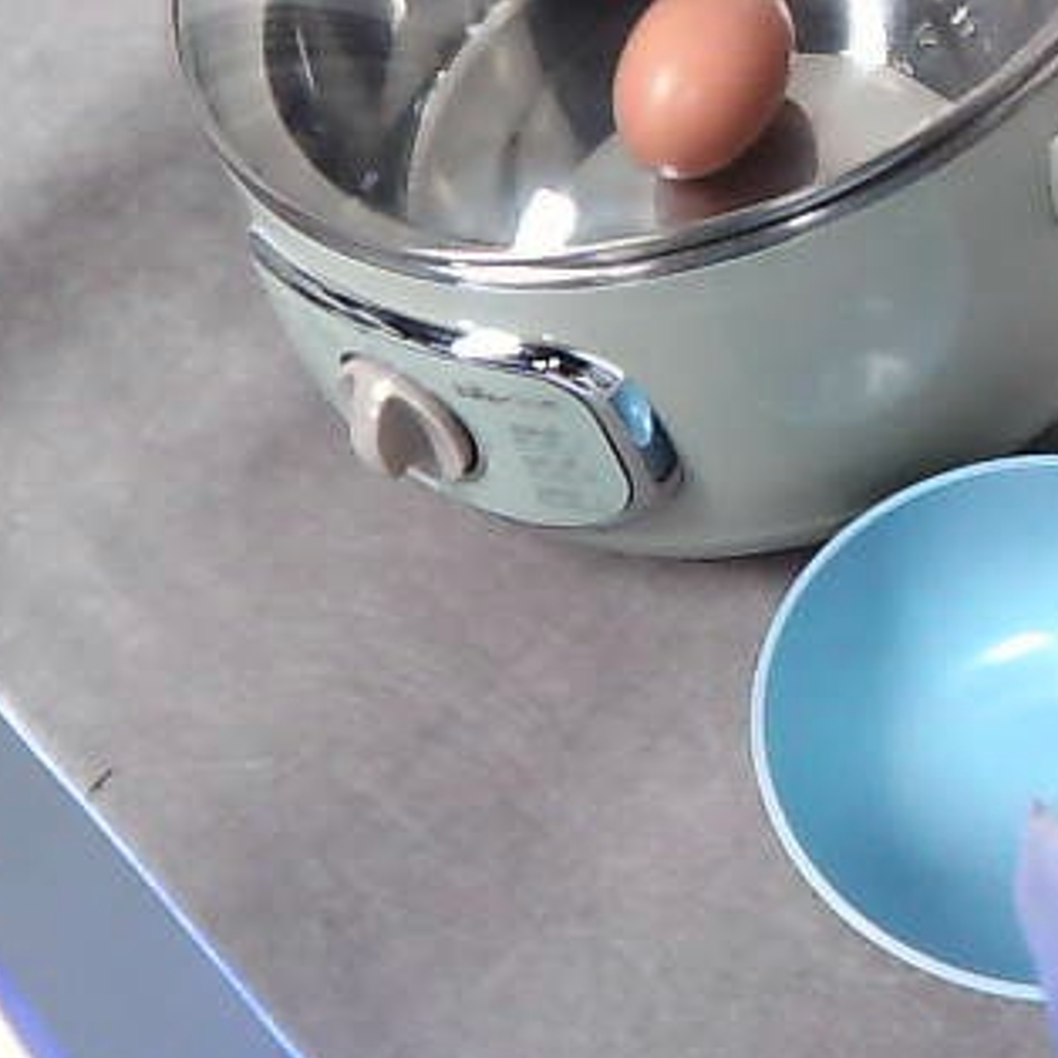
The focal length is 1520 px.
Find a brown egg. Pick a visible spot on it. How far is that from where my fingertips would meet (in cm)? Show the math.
Where the fingertips would meet: at (513, 878), depth ≈ 13.4 cm
Brown egg: at (702, 69), depth ≈ 38.0 cm
Ahead = object depth - fingertip depth = 38.0 - 13.4 = 24.6 cm
Right of the fingertips ≈ 4.7 cm
Down from the fingertips ≈ -15.5 cm
Distance = √(ahead² + right² + down²) = √(24.6² + 4.7² + (-15.5)²) = 29.5 cm
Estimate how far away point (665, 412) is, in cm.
32.8
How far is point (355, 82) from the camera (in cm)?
39.8
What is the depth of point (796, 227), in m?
0.290
